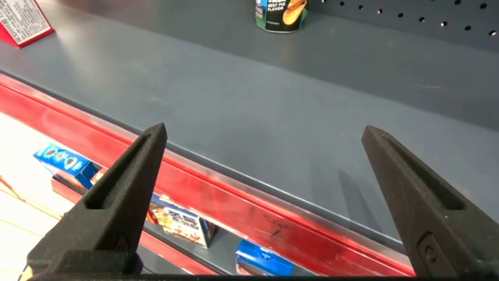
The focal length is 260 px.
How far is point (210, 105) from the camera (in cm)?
23.5
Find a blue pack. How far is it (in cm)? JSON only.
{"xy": [259, 261], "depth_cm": 41.6}
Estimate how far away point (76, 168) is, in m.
0.565
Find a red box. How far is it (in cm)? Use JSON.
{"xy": [25, 26], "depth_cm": 28.7}
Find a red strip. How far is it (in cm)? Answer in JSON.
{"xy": [314, 246], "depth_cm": 17.4}
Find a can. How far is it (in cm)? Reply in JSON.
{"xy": [279, 14], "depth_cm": 30.8}
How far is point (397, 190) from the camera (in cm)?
9.6
